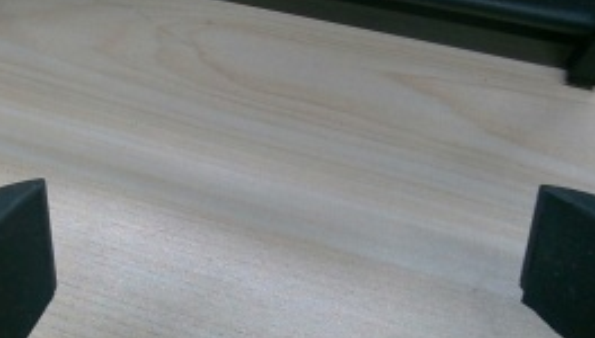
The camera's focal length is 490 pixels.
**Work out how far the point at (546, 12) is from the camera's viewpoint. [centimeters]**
15.5 cm.

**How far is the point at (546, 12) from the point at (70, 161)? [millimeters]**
146 mm.

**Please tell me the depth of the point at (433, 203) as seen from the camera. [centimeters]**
13.0 cm.

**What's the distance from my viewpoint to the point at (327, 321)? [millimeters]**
109 mm.

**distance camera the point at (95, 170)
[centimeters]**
12.8 cm.

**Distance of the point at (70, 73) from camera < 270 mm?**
Yes.

